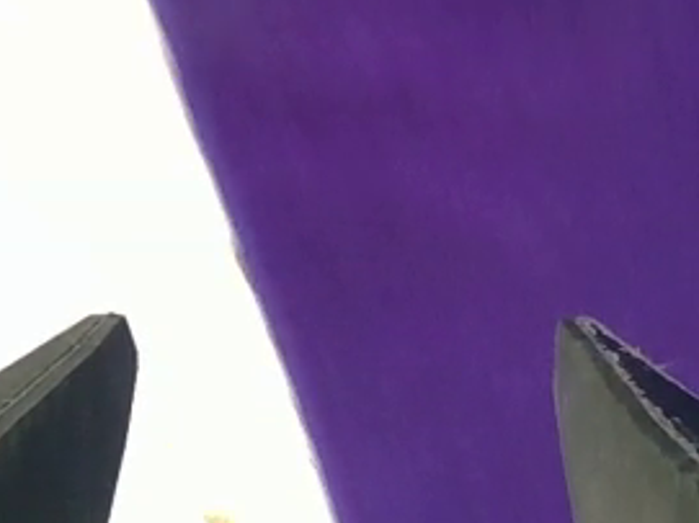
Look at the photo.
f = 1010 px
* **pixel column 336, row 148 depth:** 249 millimeters.
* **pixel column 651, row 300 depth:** 275 millimeters.
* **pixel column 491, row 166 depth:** 255 millimeters.
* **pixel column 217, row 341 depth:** 270 millimeters.
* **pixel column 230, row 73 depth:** 240 millimeters.
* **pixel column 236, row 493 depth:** 287 millimeters.
